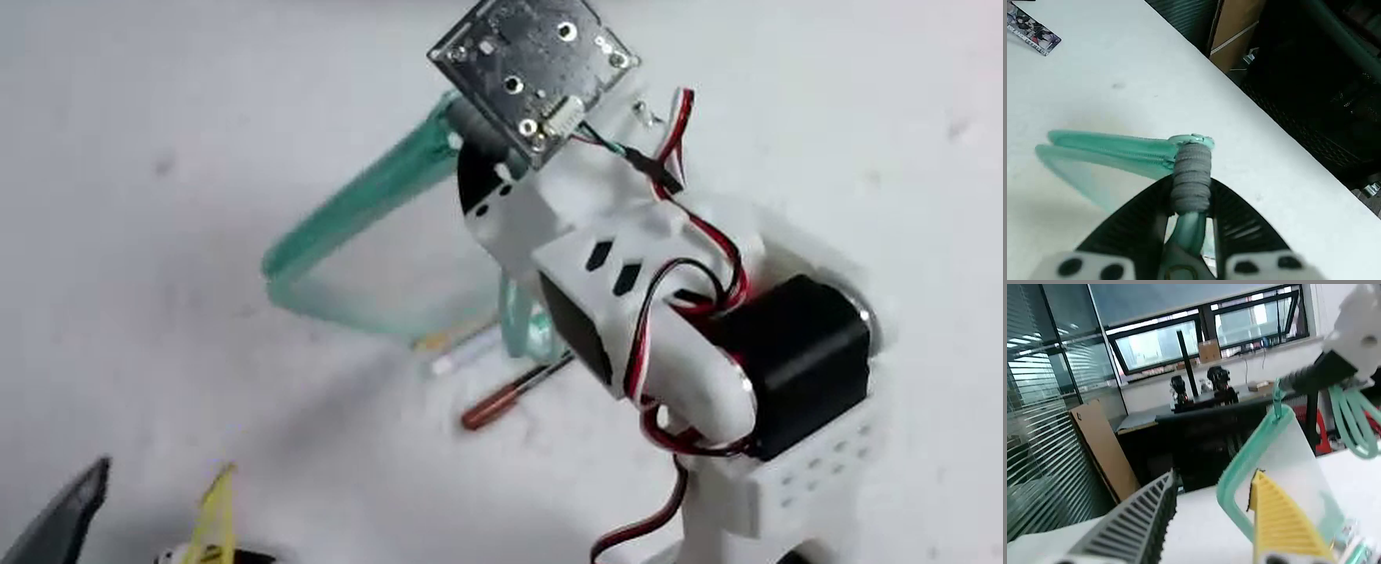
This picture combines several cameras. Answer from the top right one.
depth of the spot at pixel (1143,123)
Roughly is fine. 45 centimeters
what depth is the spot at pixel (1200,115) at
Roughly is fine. 50 centimeters
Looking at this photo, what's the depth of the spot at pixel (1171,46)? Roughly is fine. 56 centimeters
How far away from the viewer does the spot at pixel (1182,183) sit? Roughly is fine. 12 centimeters
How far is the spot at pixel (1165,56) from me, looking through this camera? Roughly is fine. 54 centimeters
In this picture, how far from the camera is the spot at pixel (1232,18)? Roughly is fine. 124 centimeters
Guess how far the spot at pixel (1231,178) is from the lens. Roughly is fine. 45 centimeters
